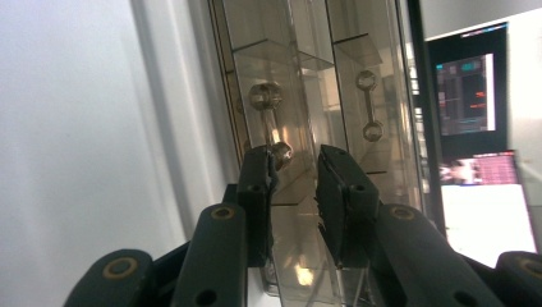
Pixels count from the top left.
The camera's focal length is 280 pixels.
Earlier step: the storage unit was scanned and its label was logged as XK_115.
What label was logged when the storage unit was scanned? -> The label logged for the storage unit was XK_115.
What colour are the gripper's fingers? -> Black
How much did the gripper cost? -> Can't tell from the photo
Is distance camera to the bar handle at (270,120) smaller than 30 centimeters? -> Yes.
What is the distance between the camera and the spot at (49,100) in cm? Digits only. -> 9.4
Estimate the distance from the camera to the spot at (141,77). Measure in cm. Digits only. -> 12.6
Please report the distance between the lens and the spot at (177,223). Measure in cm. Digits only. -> 13.7
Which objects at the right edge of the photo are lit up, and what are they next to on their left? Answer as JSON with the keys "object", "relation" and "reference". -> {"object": "lit screens", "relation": "next to", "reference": "clear plastic case"}
